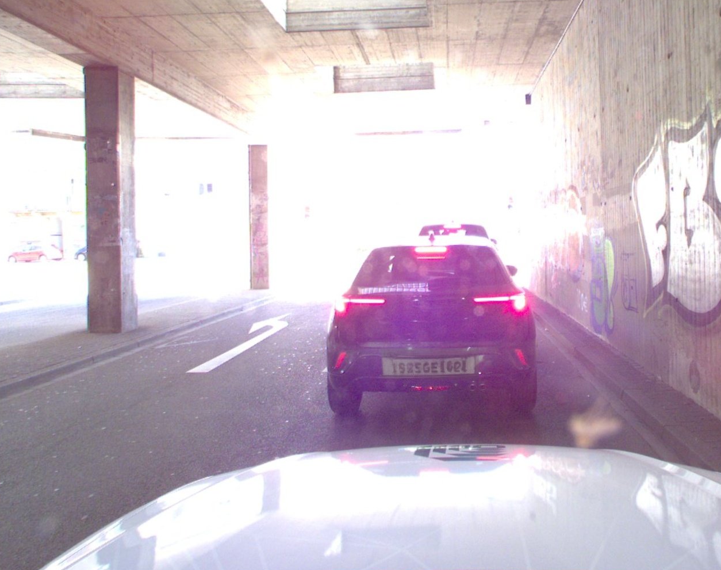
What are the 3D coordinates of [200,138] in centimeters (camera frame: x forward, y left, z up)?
(1847, 486, 464)

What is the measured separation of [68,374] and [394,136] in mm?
12690

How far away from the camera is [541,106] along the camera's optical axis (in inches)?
444

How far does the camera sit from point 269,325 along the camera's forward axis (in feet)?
33.0

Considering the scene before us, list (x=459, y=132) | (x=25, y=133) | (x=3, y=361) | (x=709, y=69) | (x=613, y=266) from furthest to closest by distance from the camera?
(x=25, y=133) > (x=459, y=132) > (x=3, y=361) > (x=613, y=266) > (x=709, y=69)

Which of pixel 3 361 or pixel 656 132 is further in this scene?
pixel 3 361

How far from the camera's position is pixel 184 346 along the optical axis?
8626mm

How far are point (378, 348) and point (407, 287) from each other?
0.53 m

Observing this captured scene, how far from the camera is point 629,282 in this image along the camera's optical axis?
600cm

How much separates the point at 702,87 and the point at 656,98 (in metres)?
0.99

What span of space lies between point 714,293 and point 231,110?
38.8 feet

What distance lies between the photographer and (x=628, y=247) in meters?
5.91

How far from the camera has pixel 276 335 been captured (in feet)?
29.8

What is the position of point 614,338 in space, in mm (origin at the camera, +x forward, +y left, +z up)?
(6715, -3252, -673)

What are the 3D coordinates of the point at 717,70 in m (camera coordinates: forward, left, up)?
(3.68, -2.69, 1.58)

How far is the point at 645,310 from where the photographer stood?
543 centimetres

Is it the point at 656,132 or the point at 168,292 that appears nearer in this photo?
the point at 656,132

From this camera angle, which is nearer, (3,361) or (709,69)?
(709,69)

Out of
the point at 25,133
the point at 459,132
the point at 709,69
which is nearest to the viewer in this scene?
the point at 709,69

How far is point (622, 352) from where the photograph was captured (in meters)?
6.24

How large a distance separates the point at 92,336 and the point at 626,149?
7.82m

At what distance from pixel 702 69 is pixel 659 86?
2.85 feet

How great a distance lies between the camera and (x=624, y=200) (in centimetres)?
605
